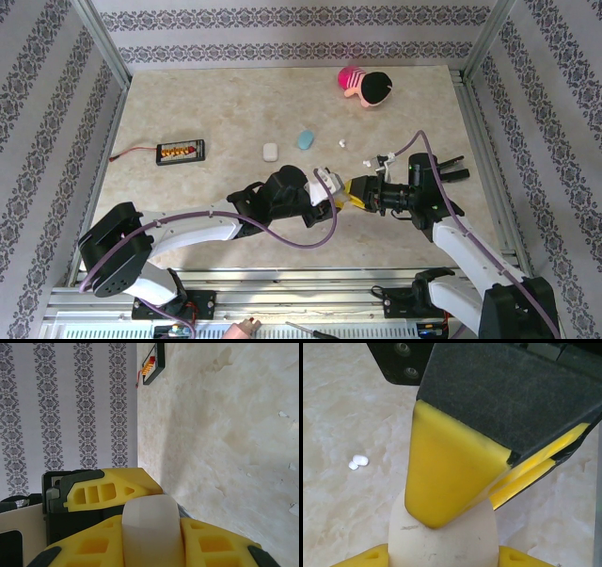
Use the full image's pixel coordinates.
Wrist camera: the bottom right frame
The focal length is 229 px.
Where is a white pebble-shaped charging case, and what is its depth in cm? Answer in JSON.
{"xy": [445, 553], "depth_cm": 7.5}
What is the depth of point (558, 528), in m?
0.257
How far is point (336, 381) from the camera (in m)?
0.444
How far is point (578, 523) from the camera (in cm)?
26.0
